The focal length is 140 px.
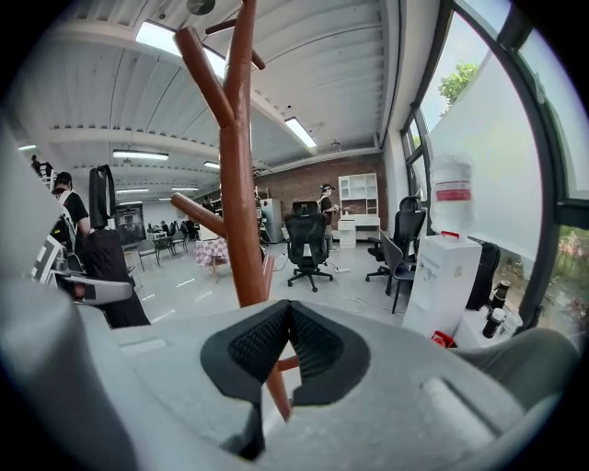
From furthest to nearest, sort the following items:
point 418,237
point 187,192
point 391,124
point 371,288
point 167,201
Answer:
point 187,192, point 167,201, point 391,124, point 371,288, point 418,237

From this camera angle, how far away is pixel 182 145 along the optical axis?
2246mm

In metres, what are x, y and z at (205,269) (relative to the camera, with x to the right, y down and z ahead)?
(-1.809, 0.786, 2.594)

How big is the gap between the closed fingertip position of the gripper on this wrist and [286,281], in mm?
2055

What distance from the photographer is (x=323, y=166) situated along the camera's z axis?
12.600 feet

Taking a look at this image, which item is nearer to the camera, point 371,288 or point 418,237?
point 418,237

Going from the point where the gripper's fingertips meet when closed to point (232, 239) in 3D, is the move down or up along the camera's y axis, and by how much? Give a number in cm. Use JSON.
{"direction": "up", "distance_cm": 4.7}

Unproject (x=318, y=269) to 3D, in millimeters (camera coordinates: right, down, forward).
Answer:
(437, 607, 2242)

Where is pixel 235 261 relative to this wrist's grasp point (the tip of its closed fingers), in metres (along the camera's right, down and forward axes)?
(-0.045, -0.026, 0.013)

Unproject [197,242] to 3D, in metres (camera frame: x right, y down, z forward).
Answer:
(-1.509, 0.159, 1.970)

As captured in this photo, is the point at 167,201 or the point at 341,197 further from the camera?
the point at 167,201

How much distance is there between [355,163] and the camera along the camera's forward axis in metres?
3.427

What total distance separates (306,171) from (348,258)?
288.0 cm

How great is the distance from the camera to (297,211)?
1.612 metres

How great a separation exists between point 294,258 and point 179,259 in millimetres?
3634

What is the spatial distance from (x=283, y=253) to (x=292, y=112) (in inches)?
117.77

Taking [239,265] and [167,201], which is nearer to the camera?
[239,265]

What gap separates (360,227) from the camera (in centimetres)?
348.8

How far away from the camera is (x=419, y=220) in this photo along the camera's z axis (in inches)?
48.07

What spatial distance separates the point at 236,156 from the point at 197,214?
7.6cm

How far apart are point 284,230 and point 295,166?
204.5 centimetres

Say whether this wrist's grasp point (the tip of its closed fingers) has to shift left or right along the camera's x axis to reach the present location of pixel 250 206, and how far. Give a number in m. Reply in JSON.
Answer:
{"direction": "left", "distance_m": 0.030}

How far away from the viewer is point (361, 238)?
351.2 cm

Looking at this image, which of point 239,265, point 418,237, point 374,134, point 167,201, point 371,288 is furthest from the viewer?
point 167,201

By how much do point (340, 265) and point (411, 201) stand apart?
1546 millimetres

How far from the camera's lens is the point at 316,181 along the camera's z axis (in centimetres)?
402.0

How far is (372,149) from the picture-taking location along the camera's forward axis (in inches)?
119.65
